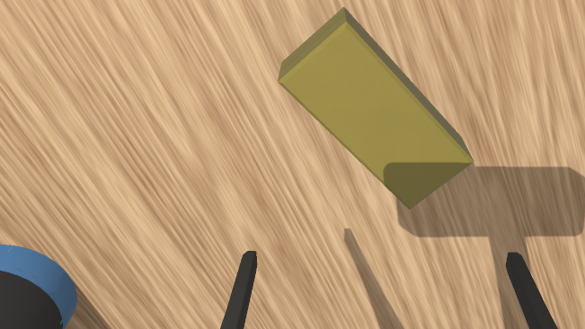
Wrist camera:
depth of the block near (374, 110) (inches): 7.2
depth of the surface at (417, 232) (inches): 9.2
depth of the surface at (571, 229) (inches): 9.4
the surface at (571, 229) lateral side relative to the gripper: right
